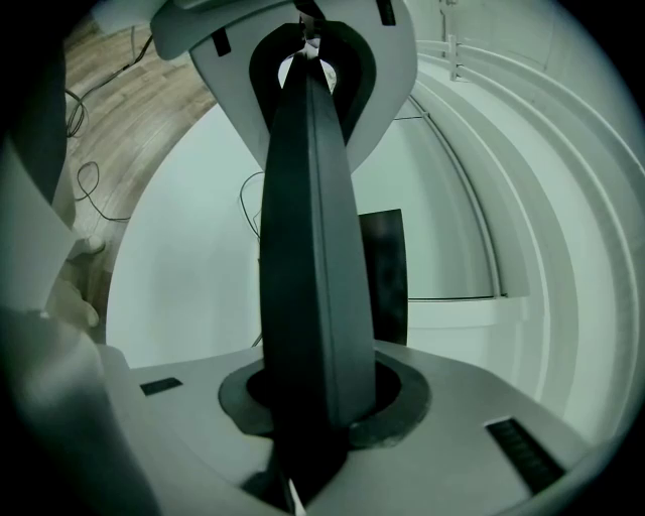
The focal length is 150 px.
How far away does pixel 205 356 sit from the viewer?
0.320 m

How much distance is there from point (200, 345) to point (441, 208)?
51.08 inches

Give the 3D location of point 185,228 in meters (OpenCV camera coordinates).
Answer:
(-0.380, -0.091, 0.325)

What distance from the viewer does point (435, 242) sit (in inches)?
29.43

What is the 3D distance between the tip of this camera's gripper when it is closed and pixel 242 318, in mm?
470

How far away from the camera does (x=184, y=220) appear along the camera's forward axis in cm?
32.3

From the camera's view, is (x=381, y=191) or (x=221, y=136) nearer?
(x=221, y=136)

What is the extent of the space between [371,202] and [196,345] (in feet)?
3.727

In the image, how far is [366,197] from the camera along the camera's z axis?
1.001 m

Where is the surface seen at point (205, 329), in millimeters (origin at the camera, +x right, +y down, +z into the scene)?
(-337, 190, 342)

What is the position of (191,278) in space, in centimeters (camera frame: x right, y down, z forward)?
(-36.0, 4.6, 33.4)

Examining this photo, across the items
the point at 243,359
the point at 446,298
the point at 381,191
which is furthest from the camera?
the point at 381,191

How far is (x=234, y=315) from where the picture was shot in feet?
1.433

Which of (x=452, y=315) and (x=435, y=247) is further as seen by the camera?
(x=435, y=247)

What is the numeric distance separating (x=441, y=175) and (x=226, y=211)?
4.245 ft

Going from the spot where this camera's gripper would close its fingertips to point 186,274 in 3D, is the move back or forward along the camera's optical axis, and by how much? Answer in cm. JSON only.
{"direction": "forward", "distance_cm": 21.5}

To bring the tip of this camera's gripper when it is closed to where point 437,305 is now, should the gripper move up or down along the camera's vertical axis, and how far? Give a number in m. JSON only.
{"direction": "down", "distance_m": 0.118}

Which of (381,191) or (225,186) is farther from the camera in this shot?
(381,191)

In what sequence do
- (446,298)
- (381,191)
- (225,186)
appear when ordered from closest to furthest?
(225,186) → (446,298) → (381,191)

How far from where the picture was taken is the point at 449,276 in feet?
2.188

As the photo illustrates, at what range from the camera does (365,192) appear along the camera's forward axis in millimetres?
1012

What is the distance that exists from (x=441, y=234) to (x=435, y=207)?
0.193 metres

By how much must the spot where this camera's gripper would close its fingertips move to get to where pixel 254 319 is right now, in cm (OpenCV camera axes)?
(-24.9, 16.0, 39.8)

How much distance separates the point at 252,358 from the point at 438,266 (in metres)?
0.912

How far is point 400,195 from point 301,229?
109.1cm

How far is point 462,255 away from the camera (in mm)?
668

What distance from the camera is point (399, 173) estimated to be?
95.6cm
